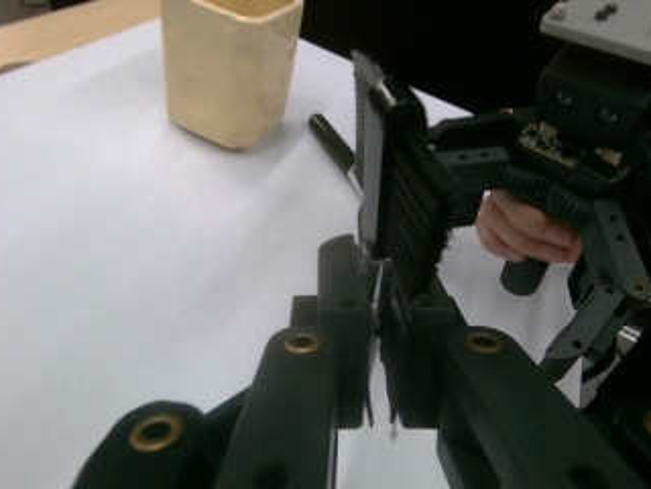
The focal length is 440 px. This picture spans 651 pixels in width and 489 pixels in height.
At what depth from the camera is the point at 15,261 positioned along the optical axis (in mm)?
250

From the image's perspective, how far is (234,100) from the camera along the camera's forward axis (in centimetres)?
31.9

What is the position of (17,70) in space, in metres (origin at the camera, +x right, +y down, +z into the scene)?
(-0.255, -0.144, 0.363)

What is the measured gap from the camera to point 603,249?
0.586 ft

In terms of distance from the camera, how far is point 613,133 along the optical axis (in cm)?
18.8

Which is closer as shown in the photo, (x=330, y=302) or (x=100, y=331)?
(x=330, y=302)

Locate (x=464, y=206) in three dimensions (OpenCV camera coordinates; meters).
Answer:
(0.070, -0.019, 0.223)

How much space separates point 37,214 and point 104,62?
0.635 feet

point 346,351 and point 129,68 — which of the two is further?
point 129,68

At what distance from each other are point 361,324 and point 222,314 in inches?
7.65

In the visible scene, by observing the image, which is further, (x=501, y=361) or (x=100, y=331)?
(x=100, y=331)

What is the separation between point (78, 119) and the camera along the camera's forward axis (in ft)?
1.119

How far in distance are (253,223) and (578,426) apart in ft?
0.902

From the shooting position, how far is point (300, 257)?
0.989 ft

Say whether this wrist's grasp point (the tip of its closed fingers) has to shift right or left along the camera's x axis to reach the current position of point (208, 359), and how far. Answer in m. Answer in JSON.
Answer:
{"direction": "left", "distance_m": 0.073}

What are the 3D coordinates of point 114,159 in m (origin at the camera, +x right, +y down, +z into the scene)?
(-0.154, -0.062, 0.322)

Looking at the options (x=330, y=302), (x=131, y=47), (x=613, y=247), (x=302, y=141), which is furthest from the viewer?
(x=131, y=47)

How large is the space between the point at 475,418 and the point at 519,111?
8.09 inches

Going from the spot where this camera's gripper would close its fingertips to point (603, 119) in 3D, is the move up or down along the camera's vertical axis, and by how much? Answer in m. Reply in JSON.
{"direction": "up", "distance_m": 0.061}

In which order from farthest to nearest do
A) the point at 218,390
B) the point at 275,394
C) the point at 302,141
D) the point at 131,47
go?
the point at 131,47
the point at 302,141
the point at 218,390
the point at 275,394

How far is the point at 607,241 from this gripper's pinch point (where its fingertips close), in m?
0.123

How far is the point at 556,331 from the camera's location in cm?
31.4

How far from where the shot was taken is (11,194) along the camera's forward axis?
0.280m

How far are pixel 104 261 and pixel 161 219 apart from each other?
47mm

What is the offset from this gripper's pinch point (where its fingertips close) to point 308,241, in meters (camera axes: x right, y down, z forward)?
(-0.022, -0.010, 0.200)

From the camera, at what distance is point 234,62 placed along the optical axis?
296 millimetres

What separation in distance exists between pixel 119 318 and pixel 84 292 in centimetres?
2.7
